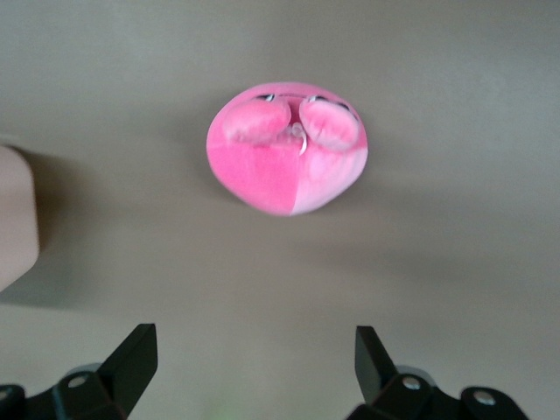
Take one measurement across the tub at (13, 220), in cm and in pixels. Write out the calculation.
Actual size ≈ 16.7 cm
Opposite edges: (19, 154), (19, 276)
Size in pixels = 276 - 154 = 122 px
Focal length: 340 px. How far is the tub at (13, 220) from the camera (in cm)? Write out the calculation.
Distance from the camera = focal length × actual size / size in pixels = 340 × 16.7 / 122 = 46.5 cm
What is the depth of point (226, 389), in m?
0.590
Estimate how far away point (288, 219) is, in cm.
49.7
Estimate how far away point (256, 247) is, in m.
0.511
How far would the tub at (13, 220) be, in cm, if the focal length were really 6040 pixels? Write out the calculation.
Distance from the camera = focal length × actual size / size in pixels = 6040 × 16.7 / 122 = 826.8 cm
